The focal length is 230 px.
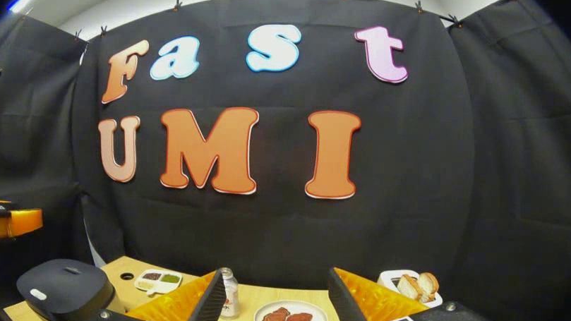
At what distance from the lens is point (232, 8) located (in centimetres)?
69.9

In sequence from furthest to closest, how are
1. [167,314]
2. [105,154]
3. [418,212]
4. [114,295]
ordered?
[105,154]
[418,212]
[114,295]
[167,314]

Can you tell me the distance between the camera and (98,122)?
2.497 ft

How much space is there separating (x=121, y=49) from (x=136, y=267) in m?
1.081

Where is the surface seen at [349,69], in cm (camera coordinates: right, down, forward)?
(21.3, -34.0, 67.5)

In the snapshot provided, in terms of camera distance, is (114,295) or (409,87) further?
(409,87)

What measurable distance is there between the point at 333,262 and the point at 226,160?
0.520 metres

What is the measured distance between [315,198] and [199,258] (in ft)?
1.636

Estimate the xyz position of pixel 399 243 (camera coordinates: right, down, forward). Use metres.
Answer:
(0.390, 0.312, 0.657)

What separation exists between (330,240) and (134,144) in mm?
812

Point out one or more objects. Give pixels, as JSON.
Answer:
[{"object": "cooker", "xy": [63, 288]}, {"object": "small bottle", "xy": [229, 298]}]

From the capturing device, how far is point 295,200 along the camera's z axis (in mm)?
692

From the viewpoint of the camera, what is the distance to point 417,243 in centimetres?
64.9

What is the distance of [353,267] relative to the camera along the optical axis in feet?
2.204

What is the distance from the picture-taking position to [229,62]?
2.301ft

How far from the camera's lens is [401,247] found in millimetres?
656

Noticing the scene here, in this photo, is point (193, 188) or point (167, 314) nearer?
point (167, 314)

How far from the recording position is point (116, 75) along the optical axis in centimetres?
73.2
